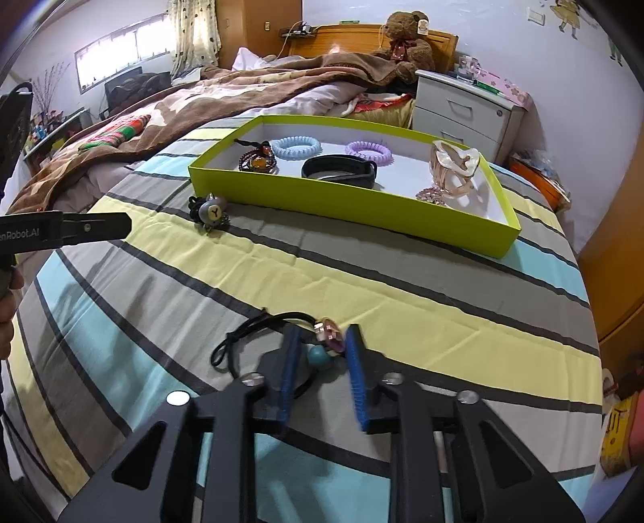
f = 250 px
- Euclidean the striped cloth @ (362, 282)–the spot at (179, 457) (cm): 13.0
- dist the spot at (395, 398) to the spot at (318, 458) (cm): 5.4
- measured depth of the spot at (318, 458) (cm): 8.8
